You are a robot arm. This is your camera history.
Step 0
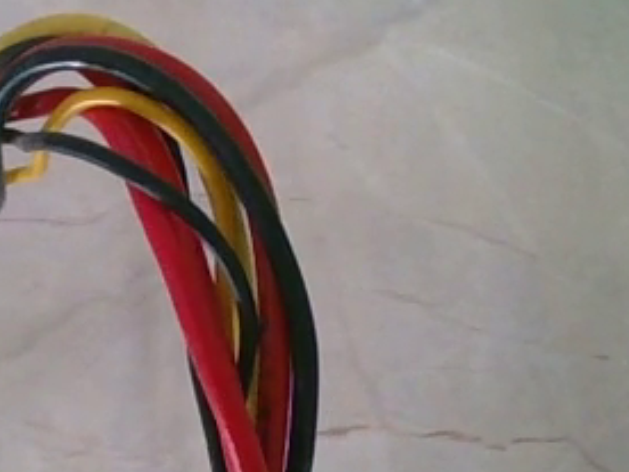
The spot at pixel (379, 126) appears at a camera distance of 191 mm.
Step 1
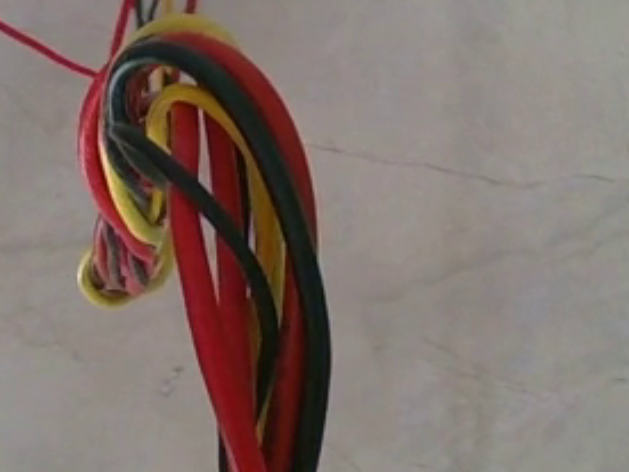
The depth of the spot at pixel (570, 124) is 248 mm.
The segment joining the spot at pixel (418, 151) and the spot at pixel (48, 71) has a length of 147 mm.
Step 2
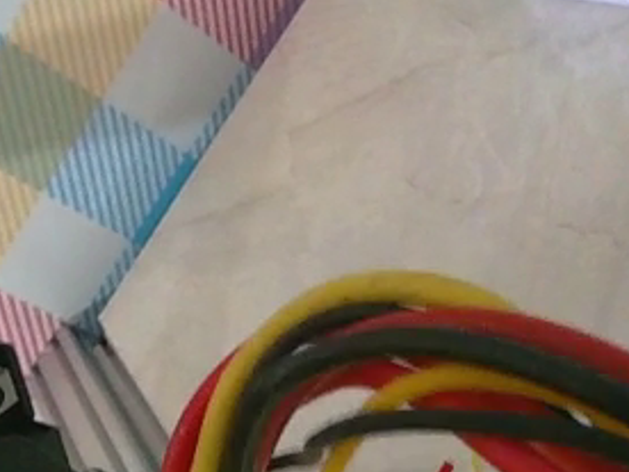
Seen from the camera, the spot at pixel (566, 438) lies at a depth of 70 mm.
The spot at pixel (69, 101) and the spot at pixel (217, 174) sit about 131 mm from each other.
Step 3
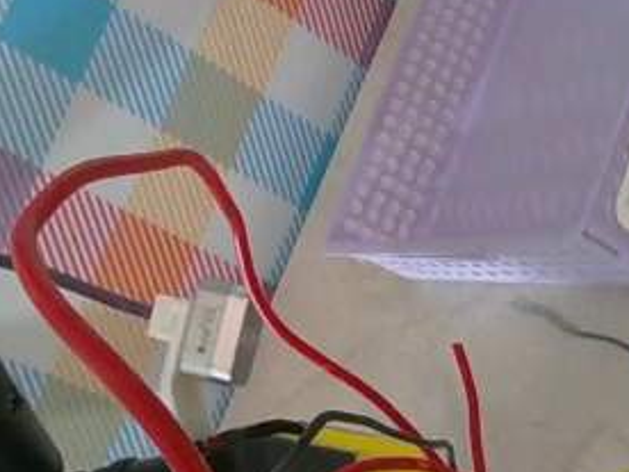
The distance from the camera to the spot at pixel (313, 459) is 318 mm.
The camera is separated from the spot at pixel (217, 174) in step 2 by 666 mm.
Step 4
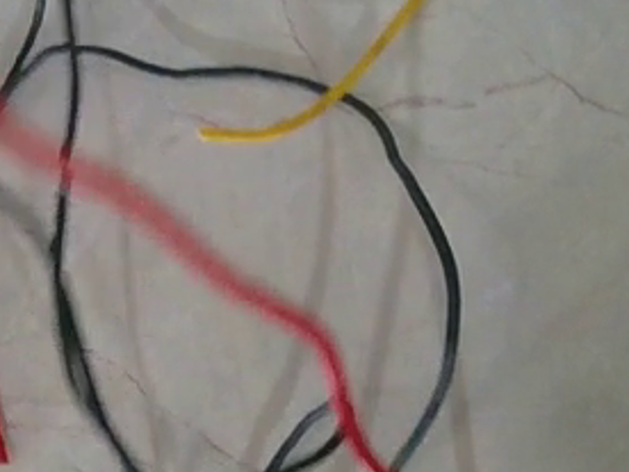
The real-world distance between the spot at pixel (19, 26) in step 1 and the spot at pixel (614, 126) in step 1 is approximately 218 mm.
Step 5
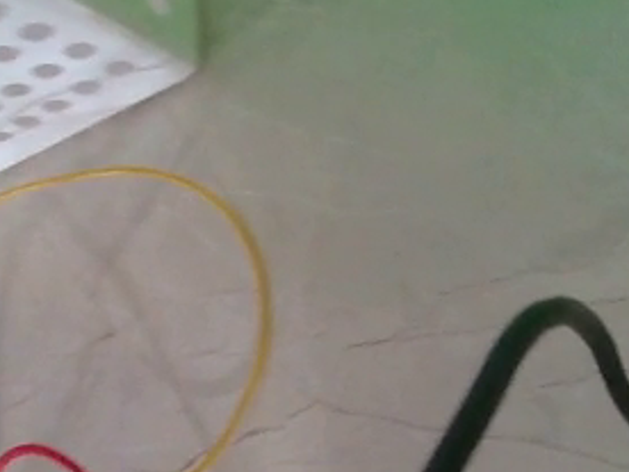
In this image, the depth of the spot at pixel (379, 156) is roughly 235 mm.
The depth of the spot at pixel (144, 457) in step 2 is 566 mm.
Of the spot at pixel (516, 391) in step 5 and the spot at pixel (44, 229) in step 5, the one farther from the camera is the spot at pixel (44, 229) in step 5.
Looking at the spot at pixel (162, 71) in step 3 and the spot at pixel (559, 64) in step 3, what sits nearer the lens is the spot at pixel (559, 64) in step 3.
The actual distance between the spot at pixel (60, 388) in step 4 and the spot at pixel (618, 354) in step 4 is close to 107 mm.
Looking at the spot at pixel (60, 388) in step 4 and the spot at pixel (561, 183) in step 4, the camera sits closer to the spot at pixel (561, 183) in step 4.
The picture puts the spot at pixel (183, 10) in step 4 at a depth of 170 mm.
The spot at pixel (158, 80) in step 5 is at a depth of 279 mm.
